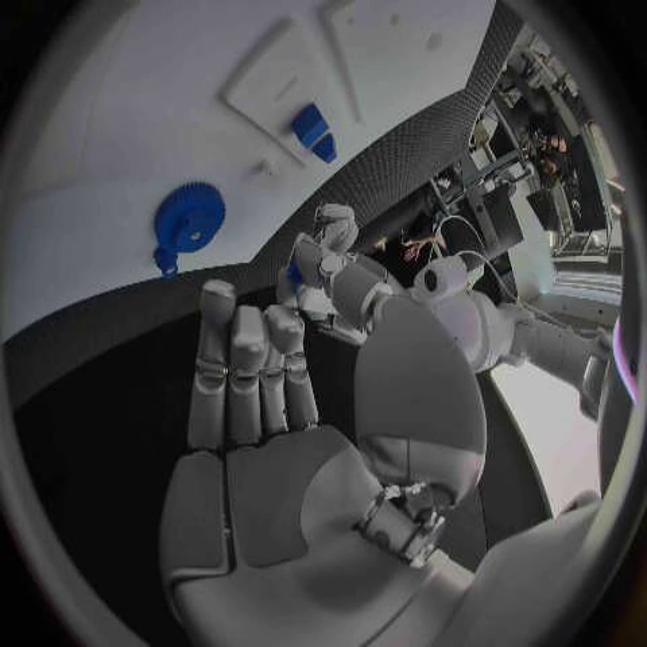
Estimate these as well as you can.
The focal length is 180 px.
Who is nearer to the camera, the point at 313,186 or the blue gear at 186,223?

The blue gear at 186,223

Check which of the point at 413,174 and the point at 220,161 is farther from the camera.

The point at 413,174

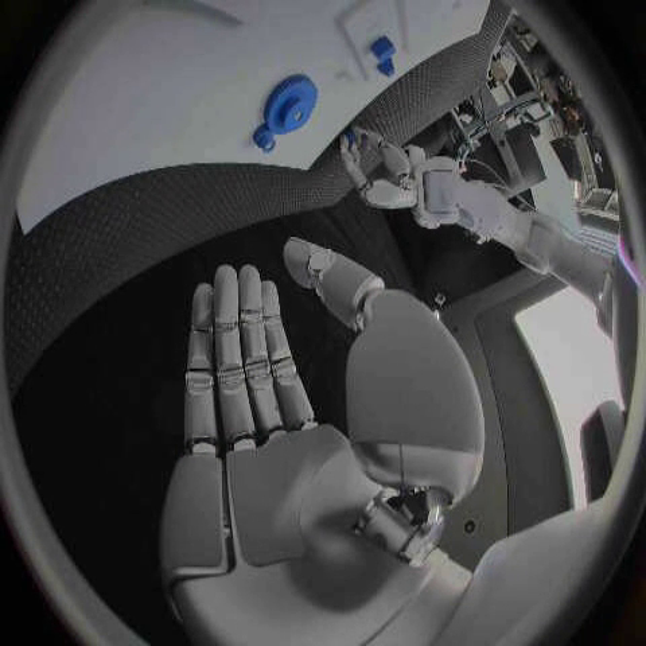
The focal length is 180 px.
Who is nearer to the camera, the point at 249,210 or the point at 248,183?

The point at 248,183

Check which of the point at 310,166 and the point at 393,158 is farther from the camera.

The point at 310,166

